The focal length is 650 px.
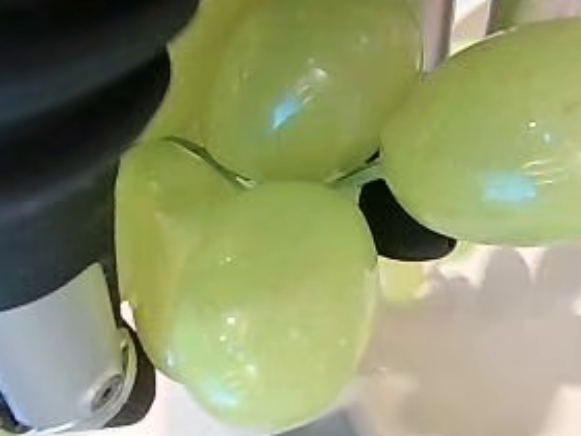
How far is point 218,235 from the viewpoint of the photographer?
100 mm

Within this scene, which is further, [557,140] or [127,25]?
[557,140]

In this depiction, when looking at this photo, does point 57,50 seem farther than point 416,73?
No

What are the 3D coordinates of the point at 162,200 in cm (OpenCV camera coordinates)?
(-2.0, -0.3, 10.8)

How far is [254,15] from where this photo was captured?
0.108 meters

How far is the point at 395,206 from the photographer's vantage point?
11.7cm

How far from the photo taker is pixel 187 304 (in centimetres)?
9.8

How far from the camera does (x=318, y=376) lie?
0.100 metres

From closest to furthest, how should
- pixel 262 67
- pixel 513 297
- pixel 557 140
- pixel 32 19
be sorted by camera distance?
1. pixel 32 19
2. pixel 557 140
3. pixel 262 67
4. pixel 513 297

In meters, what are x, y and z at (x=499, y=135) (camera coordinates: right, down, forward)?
(0.029, -0.011, 0.088)

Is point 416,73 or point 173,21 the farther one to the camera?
point 416,73

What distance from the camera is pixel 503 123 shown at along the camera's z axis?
0.088 meters

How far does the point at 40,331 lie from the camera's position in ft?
0.264

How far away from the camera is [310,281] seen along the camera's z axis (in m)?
0.098

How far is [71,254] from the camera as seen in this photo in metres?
0.074

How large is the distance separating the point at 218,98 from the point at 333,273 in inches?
1.38

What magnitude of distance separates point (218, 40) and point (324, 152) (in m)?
0.025

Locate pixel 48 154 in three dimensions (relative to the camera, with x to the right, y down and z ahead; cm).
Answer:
(-2.0, -0.5, 5.7)

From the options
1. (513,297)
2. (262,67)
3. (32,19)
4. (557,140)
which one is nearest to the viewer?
(32,19)

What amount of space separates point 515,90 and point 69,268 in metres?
0.061

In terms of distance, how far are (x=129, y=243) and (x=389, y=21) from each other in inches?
2.18
